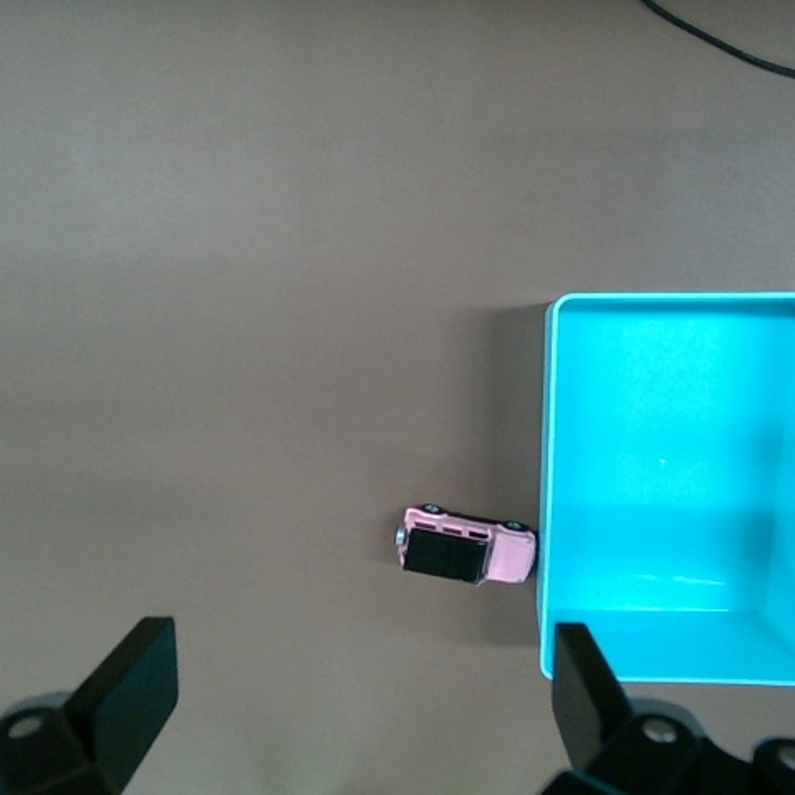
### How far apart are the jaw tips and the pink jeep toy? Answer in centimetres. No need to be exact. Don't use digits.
thirty-eight centimetres

